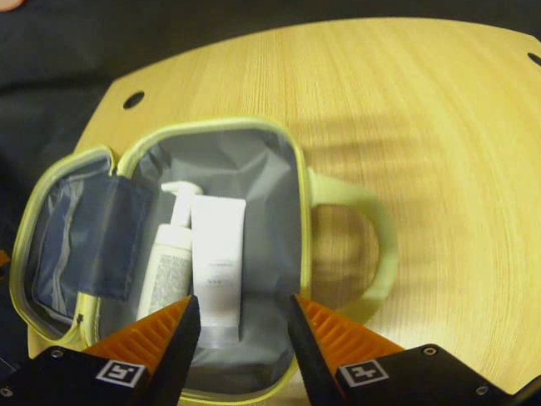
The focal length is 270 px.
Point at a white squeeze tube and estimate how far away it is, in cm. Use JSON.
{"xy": [216, 211], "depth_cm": 26.7}
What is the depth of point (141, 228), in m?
0.300
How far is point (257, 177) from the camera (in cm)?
30.1
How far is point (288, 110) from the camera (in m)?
0.344
